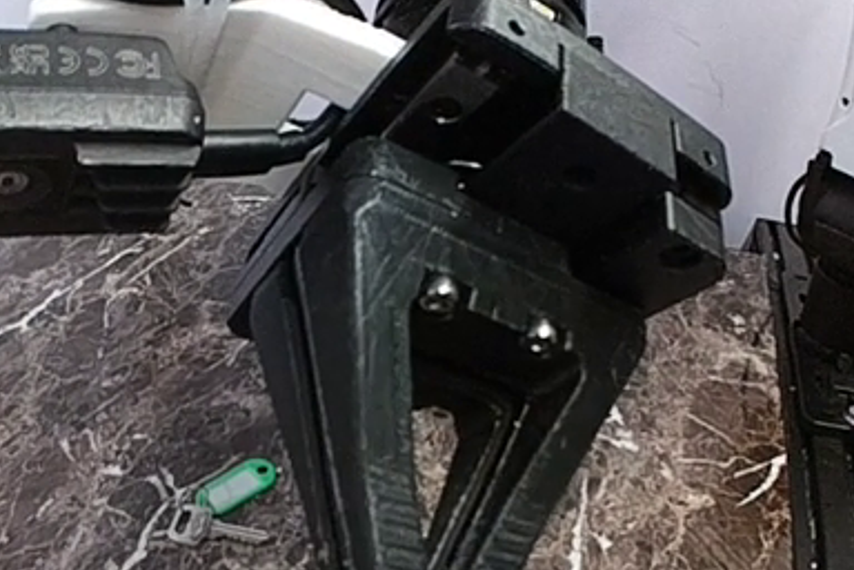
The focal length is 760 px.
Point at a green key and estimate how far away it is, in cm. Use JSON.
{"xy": [252, 479], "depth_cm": 40.4}
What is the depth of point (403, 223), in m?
0.121
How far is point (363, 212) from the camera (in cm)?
11.8
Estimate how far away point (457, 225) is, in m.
0.127
